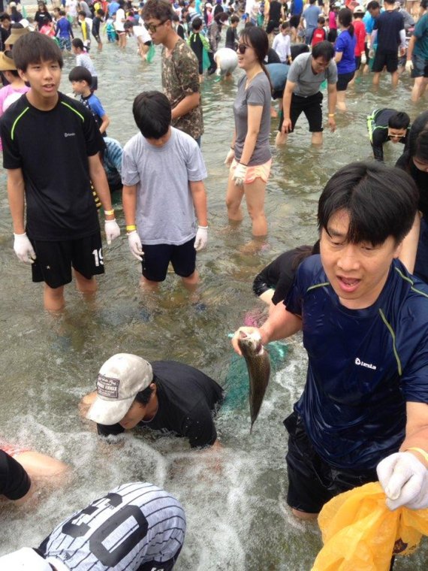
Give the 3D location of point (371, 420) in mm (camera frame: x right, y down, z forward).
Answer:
(640, 548, 2053)

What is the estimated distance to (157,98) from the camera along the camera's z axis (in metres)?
3.62

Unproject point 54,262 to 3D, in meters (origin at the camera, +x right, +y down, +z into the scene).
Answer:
(-1.27, -0.18, 4.02)

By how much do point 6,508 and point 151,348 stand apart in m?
1.67

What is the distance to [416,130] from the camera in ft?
8.75

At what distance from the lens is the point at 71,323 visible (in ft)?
14.9

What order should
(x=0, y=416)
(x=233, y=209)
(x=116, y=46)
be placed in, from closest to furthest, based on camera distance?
1. (x=0, y=416)
2. (x=233, y=209)
3. (x=116, y=46)

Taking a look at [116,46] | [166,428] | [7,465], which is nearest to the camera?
[7,465]

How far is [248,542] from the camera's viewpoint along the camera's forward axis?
288 centimetres

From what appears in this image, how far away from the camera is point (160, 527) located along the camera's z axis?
7.43 feet

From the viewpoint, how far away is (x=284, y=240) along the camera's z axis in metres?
5.88

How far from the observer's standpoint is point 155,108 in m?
3.60

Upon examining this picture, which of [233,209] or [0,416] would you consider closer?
[0,416]

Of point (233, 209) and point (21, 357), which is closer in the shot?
point (21, 357)

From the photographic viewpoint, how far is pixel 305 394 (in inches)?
95.0

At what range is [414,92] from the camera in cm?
1074

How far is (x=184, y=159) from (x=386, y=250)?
265 centimetres

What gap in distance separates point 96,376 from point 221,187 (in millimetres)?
4256

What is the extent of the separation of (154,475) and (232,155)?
4.21 meters

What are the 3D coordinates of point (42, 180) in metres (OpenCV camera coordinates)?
(-1.27, -0.77, 3.72)

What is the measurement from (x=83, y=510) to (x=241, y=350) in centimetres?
95

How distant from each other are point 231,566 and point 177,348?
1.88m
